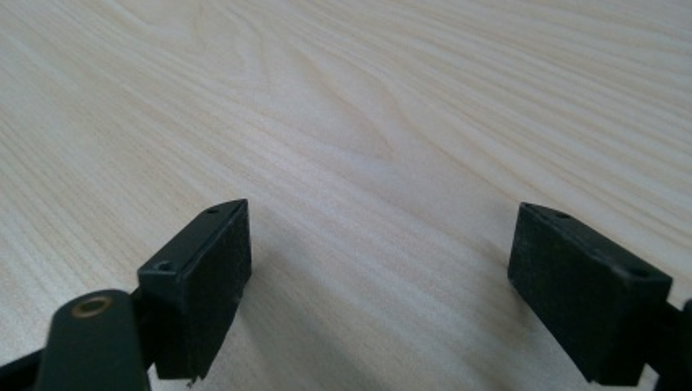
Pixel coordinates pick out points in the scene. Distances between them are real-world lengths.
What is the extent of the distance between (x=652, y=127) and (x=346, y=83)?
117 millimetres

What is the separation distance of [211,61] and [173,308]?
0.392 ft

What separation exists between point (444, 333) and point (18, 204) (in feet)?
0.467

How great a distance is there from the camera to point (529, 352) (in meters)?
0.095

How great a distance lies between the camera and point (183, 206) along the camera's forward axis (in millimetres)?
116

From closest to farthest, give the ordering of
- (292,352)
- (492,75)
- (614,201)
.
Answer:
(292,352) < (614,201) < (492,75)

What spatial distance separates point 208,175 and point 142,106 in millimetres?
44

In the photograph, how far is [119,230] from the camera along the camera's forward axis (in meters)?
0.112

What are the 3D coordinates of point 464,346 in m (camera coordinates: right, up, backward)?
(0.033, -0.041, -0.096)

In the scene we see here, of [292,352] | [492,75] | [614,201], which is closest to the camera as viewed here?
[292,352]

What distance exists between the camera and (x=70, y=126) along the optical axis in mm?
133

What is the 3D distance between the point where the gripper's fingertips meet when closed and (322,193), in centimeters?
2.0

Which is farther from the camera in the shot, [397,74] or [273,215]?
[397,74]

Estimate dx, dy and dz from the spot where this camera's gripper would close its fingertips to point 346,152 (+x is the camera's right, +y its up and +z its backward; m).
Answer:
(-0.008, 0.024, -0.014)

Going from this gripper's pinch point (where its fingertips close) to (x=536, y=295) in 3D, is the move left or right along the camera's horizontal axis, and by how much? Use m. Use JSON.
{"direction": "right", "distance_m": 0.035}

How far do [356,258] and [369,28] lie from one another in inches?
4.25

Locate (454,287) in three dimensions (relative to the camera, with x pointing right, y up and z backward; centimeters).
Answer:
(3.2, -2.7, -10.4)

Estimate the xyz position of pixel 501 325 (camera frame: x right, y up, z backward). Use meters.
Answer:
(0.044, -0.036, -0.099)

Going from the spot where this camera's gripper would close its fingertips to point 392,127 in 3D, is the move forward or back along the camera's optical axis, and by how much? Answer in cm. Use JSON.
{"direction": "forward", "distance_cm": 2.0}

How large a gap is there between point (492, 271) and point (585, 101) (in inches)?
3.33

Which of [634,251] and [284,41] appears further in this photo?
[284,41]

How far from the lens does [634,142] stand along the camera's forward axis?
5.07 inches

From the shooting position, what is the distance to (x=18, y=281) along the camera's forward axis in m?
0.105

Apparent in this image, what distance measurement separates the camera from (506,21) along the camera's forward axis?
162 mm

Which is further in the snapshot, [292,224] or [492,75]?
[492,75]

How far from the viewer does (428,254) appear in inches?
4.28

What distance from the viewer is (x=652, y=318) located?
2.38 inches
